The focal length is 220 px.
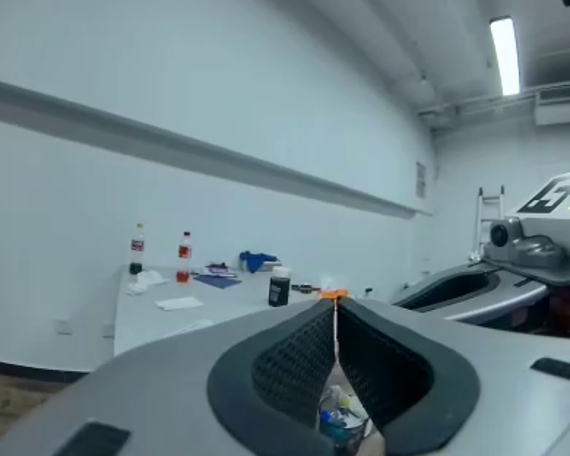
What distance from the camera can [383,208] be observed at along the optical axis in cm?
261.7

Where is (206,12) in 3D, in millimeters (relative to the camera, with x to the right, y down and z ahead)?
(-612, -1395, 1072)

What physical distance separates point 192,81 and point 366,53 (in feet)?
6.817

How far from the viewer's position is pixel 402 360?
0.212 feet

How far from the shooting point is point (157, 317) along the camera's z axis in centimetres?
68.2

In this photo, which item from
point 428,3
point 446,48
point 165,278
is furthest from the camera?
point 446,48

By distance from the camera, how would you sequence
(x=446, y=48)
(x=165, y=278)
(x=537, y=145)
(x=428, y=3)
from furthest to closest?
(x=537, y=145), (x=446, y=48), (x=428, y=3), (x=165, y=278)

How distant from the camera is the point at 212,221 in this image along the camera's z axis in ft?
4.807

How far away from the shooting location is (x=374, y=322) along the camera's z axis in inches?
3.21

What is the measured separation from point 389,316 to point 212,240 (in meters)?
1.485

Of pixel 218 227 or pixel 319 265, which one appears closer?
pixel 218 227

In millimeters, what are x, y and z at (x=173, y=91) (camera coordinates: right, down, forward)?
(-672, -741, 1089)

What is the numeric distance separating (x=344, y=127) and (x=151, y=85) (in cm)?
160.6

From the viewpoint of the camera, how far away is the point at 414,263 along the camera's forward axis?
10.590 ft

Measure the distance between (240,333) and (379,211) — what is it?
2.749 meters

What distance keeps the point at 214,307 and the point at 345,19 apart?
263.2 centimetres

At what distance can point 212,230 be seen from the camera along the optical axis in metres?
1.472

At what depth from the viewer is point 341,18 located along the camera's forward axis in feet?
5.159

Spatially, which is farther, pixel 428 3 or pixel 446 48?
pixel 446 48

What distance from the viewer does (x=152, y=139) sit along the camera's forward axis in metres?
1.201

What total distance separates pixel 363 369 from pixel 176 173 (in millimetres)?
1458

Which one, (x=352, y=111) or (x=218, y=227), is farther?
(x=352, y=111)

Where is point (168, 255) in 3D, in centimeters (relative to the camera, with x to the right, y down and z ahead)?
(-70.2, 17.5, 132.9)
